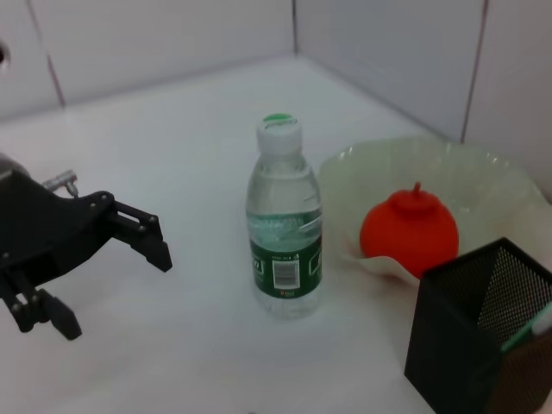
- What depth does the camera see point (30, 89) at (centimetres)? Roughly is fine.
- 78 cm
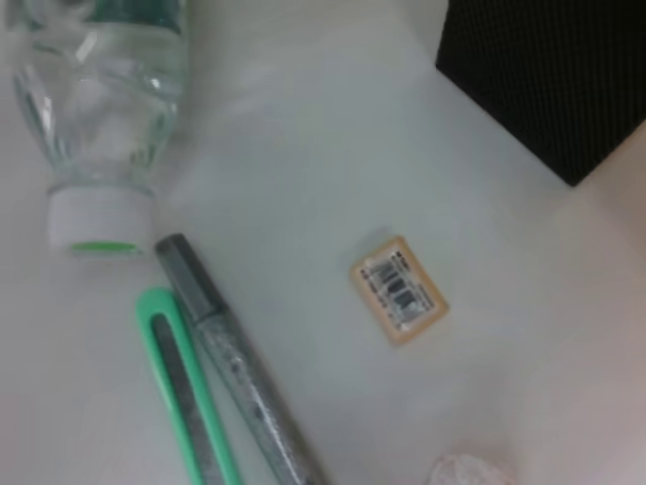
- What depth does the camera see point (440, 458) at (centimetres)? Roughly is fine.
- 21 cm
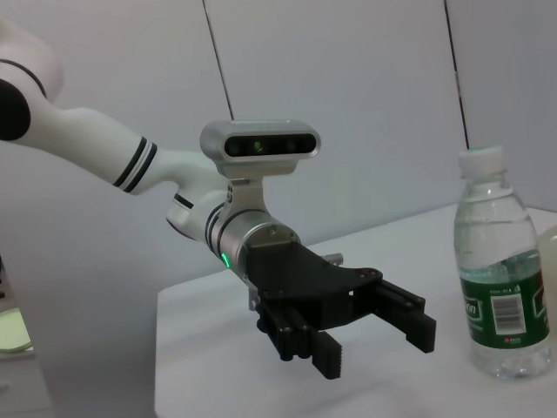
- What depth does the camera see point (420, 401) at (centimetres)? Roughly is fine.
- 41 cm
